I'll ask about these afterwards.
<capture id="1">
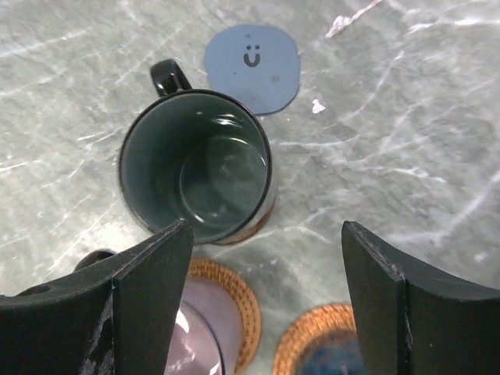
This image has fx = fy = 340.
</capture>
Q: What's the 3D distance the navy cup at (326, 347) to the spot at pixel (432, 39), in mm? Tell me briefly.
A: Somewhere around 269 mm.
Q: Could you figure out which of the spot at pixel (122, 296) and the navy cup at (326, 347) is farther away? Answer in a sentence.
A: The navy cup at (326, 347) is the more distant one.
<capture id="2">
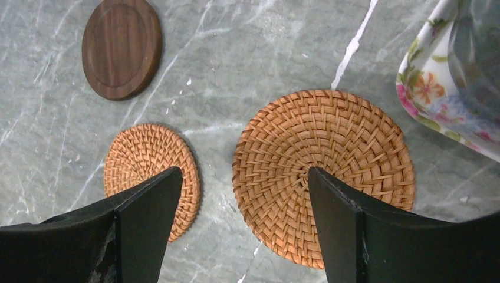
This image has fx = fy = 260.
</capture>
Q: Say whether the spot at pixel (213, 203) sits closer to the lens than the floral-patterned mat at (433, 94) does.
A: No.
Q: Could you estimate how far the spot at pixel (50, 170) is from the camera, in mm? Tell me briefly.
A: Roughly 262 mm.
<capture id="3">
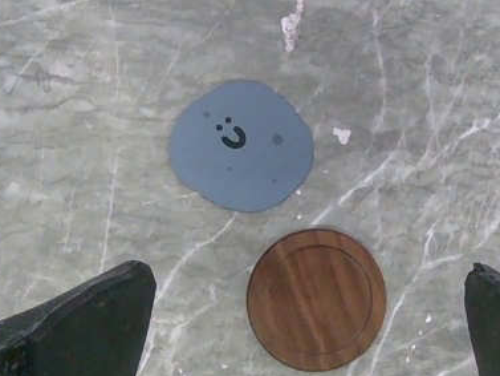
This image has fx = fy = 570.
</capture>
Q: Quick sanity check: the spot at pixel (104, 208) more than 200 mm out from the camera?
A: Yes.
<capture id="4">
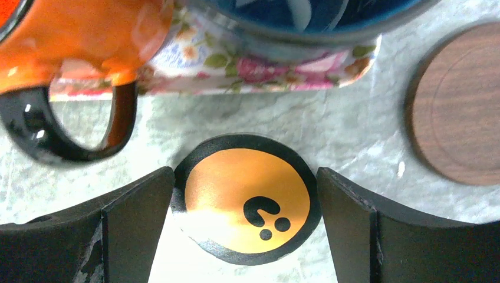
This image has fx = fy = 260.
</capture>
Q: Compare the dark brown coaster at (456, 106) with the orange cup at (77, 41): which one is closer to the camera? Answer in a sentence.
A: The orange cup is nearer.
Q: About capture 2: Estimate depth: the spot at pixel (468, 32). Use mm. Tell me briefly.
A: Close to 108 mm.
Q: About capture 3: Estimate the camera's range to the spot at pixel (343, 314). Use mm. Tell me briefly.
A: Depth: 362 mm.
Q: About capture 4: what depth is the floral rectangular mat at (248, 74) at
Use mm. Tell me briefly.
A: 141 mm from the camera.
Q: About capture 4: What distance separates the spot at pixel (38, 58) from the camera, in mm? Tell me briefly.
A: Close to 69 mm.
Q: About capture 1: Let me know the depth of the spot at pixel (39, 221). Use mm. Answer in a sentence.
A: It's about 308 mm away.
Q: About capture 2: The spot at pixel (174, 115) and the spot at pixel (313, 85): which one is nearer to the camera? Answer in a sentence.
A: The spot at pixel (313, 85) is closer.
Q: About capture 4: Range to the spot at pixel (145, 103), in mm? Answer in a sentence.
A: I'd estimate 149 mm.
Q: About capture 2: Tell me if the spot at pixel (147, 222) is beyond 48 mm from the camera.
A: Yes.
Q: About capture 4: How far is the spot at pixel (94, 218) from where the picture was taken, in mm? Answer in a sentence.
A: It's 77 mm away.
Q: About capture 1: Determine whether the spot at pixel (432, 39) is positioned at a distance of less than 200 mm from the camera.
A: No.
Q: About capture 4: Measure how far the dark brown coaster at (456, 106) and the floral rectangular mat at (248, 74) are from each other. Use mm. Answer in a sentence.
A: They're about 118 mm apart.
